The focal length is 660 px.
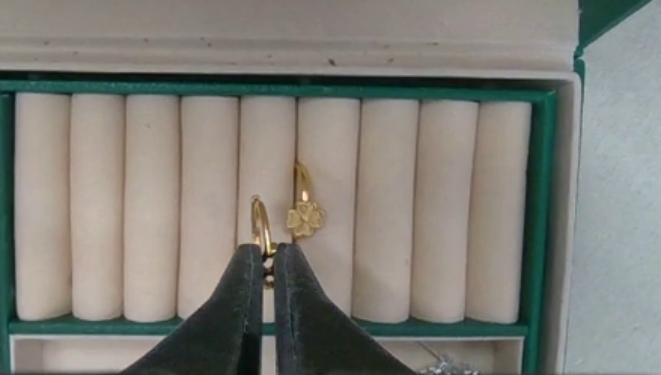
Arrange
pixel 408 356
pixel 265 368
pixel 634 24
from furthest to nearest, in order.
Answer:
pixel 634 24, pixel 408 356, pixel 265 368

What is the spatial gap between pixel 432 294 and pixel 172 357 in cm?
11.5

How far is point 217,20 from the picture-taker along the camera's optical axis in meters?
0.166

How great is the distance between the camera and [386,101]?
0.583 feet

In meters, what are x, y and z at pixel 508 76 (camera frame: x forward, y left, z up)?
(0.175, -0.046, 0.029)

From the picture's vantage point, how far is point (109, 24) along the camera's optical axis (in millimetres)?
163

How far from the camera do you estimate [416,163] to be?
7.21 inches

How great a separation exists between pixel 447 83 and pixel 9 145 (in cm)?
11.9

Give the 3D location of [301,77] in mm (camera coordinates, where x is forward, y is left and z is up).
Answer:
(174, 8, 29)

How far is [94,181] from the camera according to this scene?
17.2 centimetres

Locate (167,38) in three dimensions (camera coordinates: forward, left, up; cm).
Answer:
(16.5, 4.2, 3.8)

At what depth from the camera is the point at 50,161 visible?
17.0 cm

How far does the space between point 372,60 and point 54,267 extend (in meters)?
0.102

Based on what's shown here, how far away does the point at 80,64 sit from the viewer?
0.163 m

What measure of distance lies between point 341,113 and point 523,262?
0.067 m

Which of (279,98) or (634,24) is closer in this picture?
(279,98)

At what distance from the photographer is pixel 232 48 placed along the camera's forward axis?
0.549 ft

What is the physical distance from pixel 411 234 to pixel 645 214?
0.113 m

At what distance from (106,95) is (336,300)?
0.084 metres

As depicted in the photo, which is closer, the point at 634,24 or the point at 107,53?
the point at 107,53

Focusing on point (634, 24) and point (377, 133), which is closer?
point (377, 133)

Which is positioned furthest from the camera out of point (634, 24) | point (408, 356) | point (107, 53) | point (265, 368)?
point (634, 24)

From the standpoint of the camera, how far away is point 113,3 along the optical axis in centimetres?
16.3
